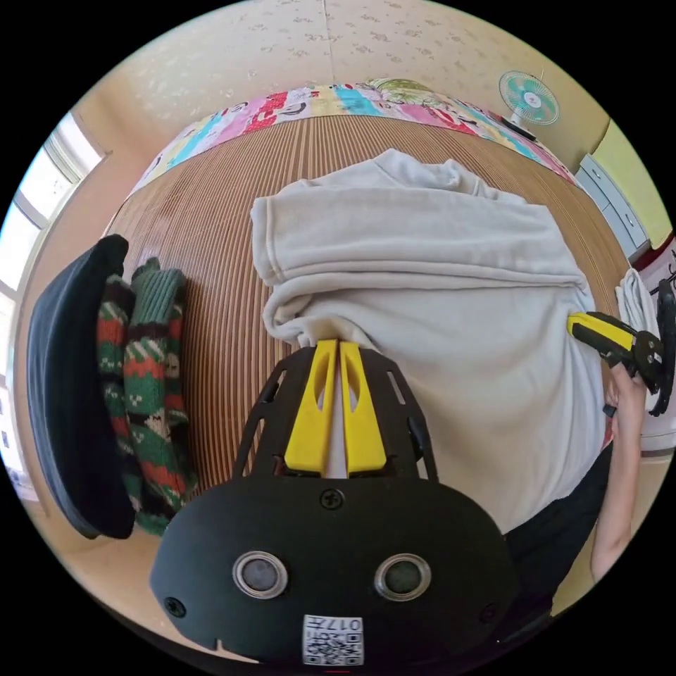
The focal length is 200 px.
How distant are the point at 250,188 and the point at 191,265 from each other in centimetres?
15.7

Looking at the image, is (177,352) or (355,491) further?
(177,352)

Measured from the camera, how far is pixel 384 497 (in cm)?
4.6

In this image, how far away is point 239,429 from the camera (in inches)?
6.51

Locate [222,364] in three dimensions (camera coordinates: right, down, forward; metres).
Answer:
(-0.123, 0.019, 0.184)

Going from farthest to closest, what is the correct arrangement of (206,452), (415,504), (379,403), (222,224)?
1. (222,224)
2. (206,452)
3. (379,403)
4. (415,504)

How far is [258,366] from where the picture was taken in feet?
0.59

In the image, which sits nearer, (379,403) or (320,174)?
(379,403)

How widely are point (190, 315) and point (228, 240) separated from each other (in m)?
0.11

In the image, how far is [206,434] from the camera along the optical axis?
0.17 meters

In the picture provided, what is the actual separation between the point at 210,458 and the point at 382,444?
19.7 cm

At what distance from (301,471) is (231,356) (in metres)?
0.16

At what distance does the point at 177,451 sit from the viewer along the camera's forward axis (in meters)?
0.14

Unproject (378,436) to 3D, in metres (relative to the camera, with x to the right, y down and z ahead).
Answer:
(0.014, 0.034, 0.070)

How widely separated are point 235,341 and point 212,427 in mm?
94

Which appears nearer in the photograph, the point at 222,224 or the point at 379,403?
the point at 379,403

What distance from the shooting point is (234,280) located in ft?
0.67

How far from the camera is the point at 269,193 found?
9.41 inches

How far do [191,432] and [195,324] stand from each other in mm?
125

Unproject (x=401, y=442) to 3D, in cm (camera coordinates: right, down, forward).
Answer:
(2.3, 3.6, 6.8)

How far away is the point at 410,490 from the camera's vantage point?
0.05 meters

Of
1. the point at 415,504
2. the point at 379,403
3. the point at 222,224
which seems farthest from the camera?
the point at 222,224

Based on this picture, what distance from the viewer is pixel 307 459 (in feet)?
0.20
